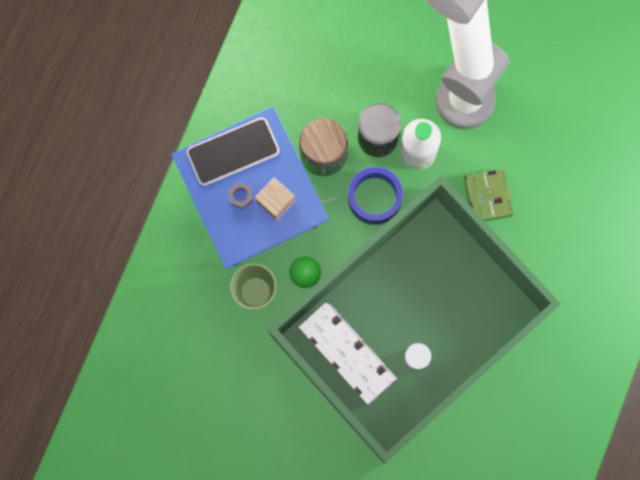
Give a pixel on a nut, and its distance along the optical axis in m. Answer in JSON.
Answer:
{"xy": [235, 190], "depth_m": 2.355}

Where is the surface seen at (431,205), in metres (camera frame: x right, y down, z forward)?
(0.201, -0.062, 2.481)

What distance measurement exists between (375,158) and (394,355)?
360mm

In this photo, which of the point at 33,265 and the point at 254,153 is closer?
the point at 254,153

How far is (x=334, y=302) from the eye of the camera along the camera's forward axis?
2.452 meters

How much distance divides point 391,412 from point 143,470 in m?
0.446

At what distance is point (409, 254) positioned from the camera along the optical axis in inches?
97.07

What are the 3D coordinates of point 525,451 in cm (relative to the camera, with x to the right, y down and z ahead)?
(35.9, 37.0, 240.6)

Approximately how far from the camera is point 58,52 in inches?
125.03

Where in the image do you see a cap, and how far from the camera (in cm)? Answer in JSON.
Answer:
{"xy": [417, 356], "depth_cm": 240.3}

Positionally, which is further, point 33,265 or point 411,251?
point 33,265

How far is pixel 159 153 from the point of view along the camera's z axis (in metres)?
3.132

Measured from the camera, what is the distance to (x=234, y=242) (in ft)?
7.723

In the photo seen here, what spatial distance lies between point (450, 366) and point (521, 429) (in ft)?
0.541

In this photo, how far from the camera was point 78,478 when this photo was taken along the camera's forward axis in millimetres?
2406

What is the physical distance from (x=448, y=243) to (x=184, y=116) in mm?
914

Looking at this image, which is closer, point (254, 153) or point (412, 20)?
point (254, 153)

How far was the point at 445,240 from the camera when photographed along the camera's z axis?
2.469m

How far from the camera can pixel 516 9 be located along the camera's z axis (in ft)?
8.354
